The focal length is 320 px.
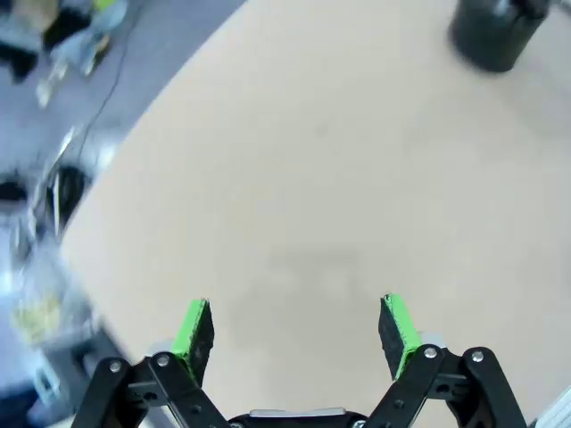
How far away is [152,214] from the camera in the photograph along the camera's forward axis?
13.79 inches

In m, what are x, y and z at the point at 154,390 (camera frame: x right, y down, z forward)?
(-0.044, 0.058, 0.091)

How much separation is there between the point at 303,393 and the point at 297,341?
0.200 ft

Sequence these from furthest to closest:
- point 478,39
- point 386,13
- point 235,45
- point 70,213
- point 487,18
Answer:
point 70,213 → point 235,45 → point 386,13 → point 478,39 → point 487,18

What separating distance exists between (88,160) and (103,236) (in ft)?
4.92

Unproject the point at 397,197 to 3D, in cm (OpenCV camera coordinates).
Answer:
(10.2, -1.9, 28.1)

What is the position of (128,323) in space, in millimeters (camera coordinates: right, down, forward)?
(-197, 132, 361)

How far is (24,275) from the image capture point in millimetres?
1553

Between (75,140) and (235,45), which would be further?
(75,140)

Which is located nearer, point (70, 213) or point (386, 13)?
point (386, 13)

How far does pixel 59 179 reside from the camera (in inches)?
57.60

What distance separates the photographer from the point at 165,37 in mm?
1475

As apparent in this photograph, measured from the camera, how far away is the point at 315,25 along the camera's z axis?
1.009 ft

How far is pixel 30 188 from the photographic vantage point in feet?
5.29

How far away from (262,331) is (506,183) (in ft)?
0.92

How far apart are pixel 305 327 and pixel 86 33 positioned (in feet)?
7.49

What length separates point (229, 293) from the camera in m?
0.32

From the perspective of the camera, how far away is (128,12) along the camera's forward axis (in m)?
1.59

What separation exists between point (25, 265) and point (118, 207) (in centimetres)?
185.5

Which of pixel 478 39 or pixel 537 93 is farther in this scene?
pixel 537 93

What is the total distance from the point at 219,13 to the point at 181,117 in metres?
1.42

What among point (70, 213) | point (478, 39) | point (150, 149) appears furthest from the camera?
point (70, 213)

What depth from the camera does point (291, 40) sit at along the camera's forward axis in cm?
31.4
